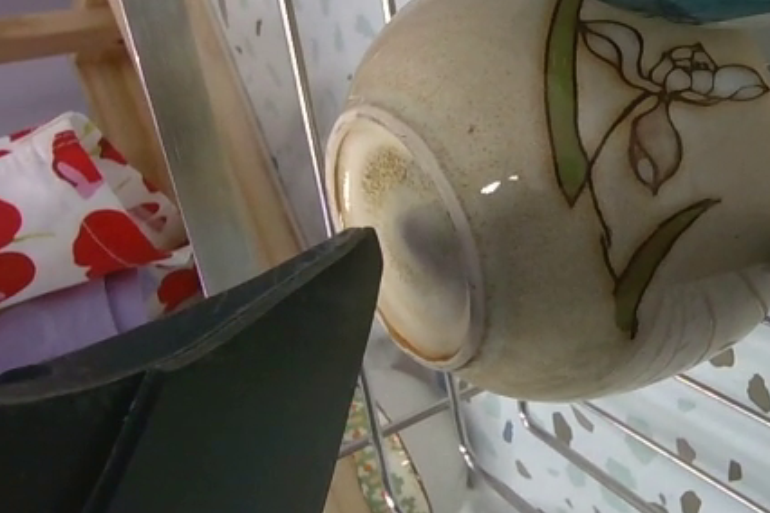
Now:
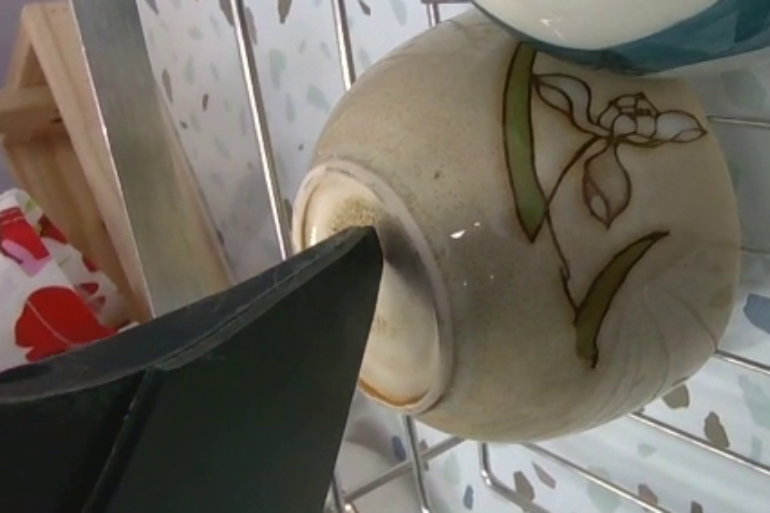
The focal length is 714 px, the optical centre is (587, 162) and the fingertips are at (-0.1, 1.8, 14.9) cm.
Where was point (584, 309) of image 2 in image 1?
[625, 280]
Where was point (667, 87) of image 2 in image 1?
[727, 38]
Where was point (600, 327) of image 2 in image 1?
[642, 299]
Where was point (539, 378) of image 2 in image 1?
[575, 344]
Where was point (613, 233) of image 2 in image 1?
[660, 200]
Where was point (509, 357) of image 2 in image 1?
[543, 323]
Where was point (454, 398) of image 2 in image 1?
[486, 358]
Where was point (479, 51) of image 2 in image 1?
out of view
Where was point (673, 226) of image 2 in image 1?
[725, 193]
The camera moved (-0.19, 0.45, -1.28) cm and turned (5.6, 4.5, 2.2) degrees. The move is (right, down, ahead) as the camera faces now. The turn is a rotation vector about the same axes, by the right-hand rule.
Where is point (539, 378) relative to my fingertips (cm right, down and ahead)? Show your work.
Same point in image 1: (575, 344)
Lens distortion: small
Corrected for the turn = (575, 344) rotated by (-5.6, -4.5, -2.2) degrees = (526, 423)
Shift in y = 423 - 378 = 45 px
Pixels from centre = 423 - 162 = 261 px
Depth = (focal length × move down - pixels from centre × move ahead) / shift = (714 × 0.45 - 261 × (-1.28)) / 45 = (321.3 - (-334.08)) / 45 = 655.38 / 45 = 14.6 cm
Right of the camera = (x - centre x) × depth / focal length = (539 - 587) × 14.6 / 714 = -1.0 cm
Down from the camera = (y - centre y) × depth / focal length = (378 - 162) × 14.6 / 714 = 4.4 cm
Offset = (right, down, depth) - fingertips = (-1.0, 4.4, 14.6) - (-0.1, 1.8, 14.9) = (-0.9, 2.6, -0.3) cm
Between the fingers? maybe
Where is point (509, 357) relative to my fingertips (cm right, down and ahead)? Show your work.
Same point in image 1: (543, 323)
Lens distortion: small
Corrected for the turn = (543, 323) rotated by (-5.6, -4.5, -2.2) degrees = (492, 403)
Shift in y = 403 - 357 = 46 px
Pixels from centre = 403 - 162 = 241 px
Depth = (focal length × move down - pixels from centre × move ahead) / shift = (714 × 0.45 - 241 × (-1.28)) / 46 = (321.3 - (-308.48)) / 46 = 629.78 / 46 = 13.7 cm
Right of the camera = (x - centre x) × depth / focal length = (509 - 587) × 13.7 / 714 = -1.5 cm
Down from the camera = (y - centre y) × depth / focal length = (357 - 162) × 13.7 / 714 = 3.7 cm
Offset = (right, down, depth) - fingertips = (-1.5, 3.7, 13.7) - (-0.1, 1.8, 14.9) = (-1.4, 1.9, -1.2) cm
Between the fingers? yes
